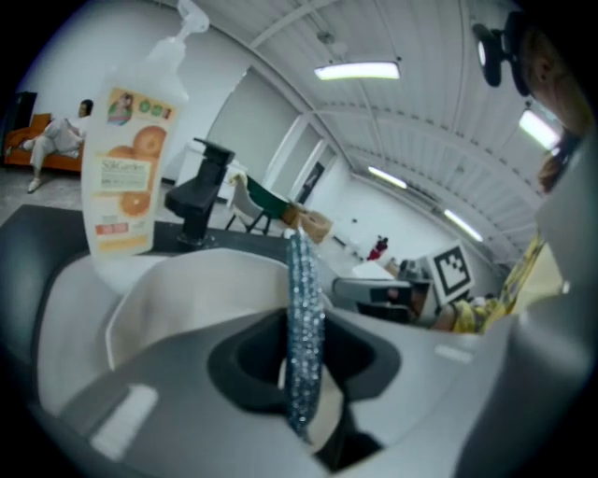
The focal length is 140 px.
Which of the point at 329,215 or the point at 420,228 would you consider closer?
the point at 420,228

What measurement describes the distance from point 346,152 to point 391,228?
2689mm

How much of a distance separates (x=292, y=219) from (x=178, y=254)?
10.203 ft

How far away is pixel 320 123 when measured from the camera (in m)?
2.91

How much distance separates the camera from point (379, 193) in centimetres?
419.4

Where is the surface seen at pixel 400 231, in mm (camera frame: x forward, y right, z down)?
(3778, 3039, -224)

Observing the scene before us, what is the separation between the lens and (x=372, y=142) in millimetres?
2776

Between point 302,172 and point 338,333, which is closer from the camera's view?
point 338,333

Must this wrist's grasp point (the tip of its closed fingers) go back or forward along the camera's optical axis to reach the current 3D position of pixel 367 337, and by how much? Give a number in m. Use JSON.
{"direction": "back", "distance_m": 0.051}

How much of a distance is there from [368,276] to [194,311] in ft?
5.11

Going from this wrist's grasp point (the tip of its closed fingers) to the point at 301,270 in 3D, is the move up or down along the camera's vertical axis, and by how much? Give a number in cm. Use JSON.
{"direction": "up", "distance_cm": 3.1}

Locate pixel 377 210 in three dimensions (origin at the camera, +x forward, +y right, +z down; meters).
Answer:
(4.213, 2.480, -0.941)

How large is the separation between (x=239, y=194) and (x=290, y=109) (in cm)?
275.3

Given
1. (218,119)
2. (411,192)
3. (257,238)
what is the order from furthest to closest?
(411,192) > (218,119) > (257,238)

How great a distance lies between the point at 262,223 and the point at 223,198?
159.7 centimetres

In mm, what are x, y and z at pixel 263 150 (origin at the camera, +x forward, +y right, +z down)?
(2643, -801, -1882)

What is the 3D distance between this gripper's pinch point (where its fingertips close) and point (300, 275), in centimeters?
3.2

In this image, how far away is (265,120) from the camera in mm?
2266

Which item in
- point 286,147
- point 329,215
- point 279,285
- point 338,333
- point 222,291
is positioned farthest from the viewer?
point 329,215

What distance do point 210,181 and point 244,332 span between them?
218 millimetres

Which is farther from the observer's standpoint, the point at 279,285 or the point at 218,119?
the point at 218,119

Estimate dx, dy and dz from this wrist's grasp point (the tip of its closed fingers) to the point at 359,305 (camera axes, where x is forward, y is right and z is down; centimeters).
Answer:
(9.6, 8.7, 5.5)

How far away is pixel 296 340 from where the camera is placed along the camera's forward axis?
8.0 centimetres

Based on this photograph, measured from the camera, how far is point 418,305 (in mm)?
142

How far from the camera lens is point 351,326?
0.236 feet

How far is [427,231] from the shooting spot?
333.3 centimetres

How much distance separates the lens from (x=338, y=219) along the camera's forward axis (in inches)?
194.19
